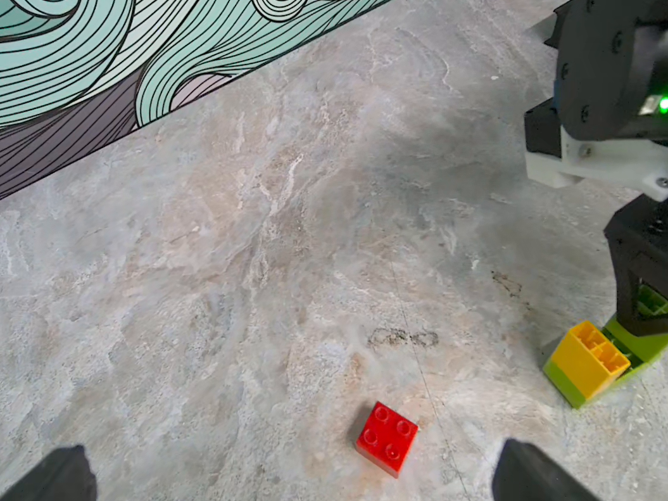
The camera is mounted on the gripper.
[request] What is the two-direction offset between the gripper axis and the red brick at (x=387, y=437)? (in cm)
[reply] Aligning the claw with the red brick at (x=387, y=437) in the end effector's frame takes 6.6 cm right and 16.7 cm down.
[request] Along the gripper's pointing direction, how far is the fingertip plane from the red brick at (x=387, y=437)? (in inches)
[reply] Approximately 5.3 in.
